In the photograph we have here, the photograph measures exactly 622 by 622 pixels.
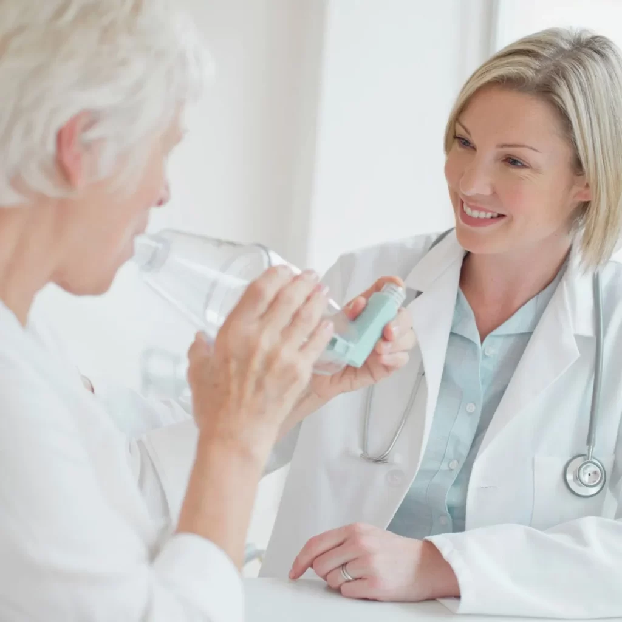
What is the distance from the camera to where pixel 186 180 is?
2523 millimetres

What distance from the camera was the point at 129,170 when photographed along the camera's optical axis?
86 cm

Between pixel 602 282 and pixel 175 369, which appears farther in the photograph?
pixel 175 369

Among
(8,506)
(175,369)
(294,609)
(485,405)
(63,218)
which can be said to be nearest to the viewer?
(8,506)

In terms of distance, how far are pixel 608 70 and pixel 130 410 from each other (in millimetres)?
1033

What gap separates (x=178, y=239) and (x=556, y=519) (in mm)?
795

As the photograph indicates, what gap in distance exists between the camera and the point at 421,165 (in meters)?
2.54

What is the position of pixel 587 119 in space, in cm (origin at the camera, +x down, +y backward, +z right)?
(-33, -143, 48)

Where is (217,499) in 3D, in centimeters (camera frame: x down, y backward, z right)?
(19, -83, -9)

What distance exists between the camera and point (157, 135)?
87 centimetres

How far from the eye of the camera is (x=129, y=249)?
3.11 feet

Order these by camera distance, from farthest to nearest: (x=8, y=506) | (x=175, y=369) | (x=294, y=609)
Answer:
(x=175, y=369), (x=294, y=609), (x=8, y=506)

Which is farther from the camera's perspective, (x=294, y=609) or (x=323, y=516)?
(x=323, y=516)

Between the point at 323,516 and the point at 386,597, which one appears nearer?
the point at 386,597

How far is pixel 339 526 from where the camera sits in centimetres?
151

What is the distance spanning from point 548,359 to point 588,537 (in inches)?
12.9

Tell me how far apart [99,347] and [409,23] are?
4.40 ft

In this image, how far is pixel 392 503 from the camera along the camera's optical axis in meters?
1.42

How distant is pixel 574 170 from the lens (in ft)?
4.83

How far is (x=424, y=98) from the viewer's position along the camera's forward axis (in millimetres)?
2508

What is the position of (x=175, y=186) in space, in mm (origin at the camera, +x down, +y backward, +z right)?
(-382, -2512, -416)

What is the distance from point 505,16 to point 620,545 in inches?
68.0

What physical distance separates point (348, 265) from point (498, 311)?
31 centimetres
